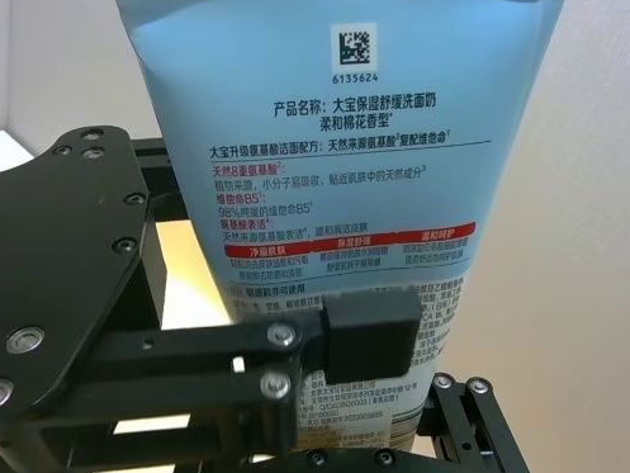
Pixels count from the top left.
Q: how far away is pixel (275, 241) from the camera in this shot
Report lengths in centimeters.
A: About 10.4cm from the camera.
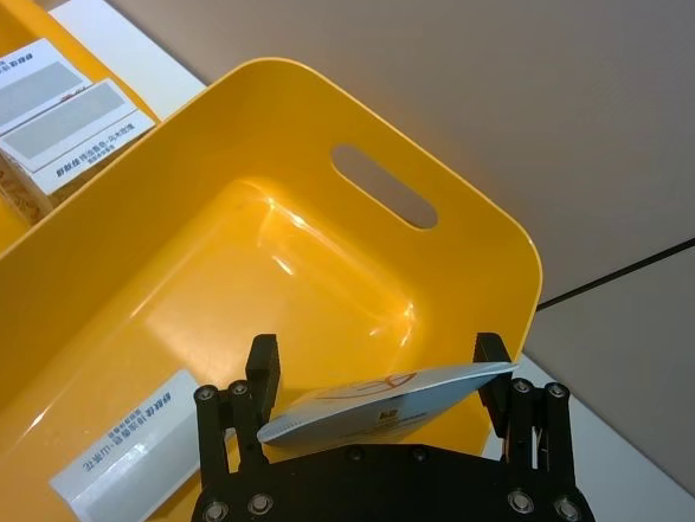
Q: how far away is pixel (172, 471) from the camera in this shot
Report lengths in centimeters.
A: About 18.1cm from the camera.
